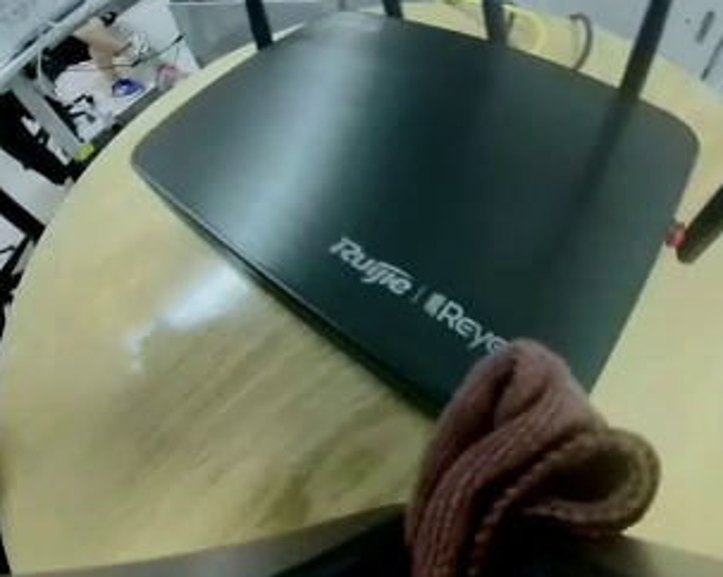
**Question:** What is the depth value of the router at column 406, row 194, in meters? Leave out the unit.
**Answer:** 0.126

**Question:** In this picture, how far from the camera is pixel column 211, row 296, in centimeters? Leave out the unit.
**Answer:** 17.9

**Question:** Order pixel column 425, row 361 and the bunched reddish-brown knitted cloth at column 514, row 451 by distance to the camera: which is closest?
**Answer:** bunched reddish-brown knitted cloth at column 514, row 451

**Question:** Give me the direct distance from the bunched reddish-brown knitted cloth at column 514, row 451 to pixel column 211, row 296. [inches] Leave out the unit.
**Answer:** 6.1

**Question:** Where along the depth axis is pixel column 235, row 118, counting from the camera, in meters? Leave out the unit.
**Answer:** 0.178

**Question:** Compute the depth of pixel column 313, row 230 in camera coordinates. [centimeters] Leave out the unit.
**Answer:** 12.8

